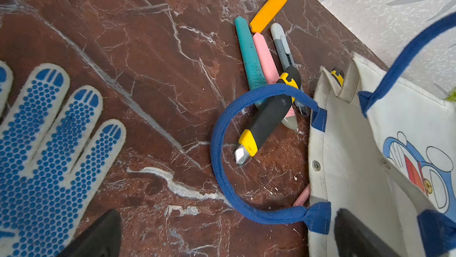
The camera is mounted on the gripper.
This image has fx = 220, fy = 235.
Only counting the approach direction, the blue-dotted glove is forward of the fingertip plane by 0.055 m.
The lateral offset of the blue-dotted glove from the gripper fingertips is 0.165 m to the left.
